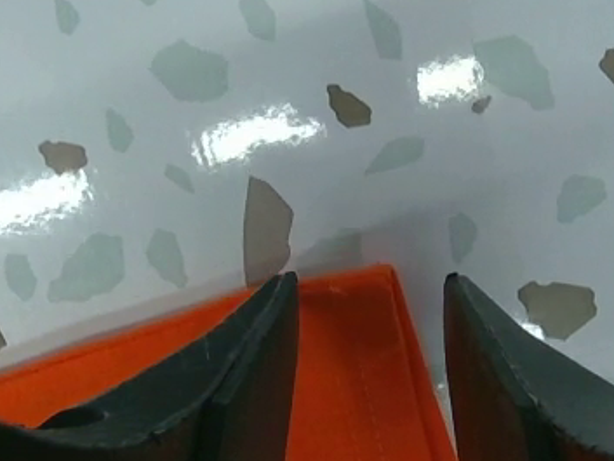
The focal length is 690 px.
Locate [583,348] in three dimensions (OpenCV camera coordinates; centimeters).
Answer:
(6.9, 3.0, 16.6)

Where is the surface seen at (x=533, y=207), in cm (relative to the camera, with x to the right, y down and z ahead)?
(5.5, -0.5, 16.1)

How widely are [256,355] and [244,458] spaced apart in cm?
1.5

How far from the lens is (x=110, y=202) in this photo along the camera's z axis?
0.549ft

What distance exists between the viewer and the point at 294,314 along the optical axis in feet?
0.456

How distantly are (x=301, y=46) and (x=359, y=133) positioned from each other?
24mm

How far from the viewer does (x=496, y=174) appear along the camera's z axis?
160 millimetres

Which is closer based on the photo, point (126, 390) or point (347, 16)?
point (126, 390)

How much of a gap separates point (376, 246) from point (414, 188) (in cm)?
1.7

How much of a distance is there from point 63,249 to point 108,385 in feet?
0.113

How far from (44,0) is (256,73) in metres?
0.051

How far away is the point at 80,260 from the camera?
6.71 inches

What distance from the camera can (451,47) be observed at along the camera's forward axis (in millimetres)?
156

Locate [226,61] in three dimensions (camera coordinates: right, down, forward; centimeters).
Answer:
(-1.8, -3.9, 16.0)

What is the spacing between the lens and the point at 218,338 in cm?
10.9

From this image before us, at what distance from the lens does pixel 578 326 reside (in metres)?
0.165

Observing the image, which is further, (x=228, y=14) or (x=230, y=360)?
(x=228, y=14)

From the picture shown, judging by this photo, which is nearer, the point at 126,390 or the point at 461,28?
the point at 126,390

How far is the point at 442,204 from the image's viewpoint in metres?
0.162

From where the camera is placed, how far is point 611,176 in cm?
15.8
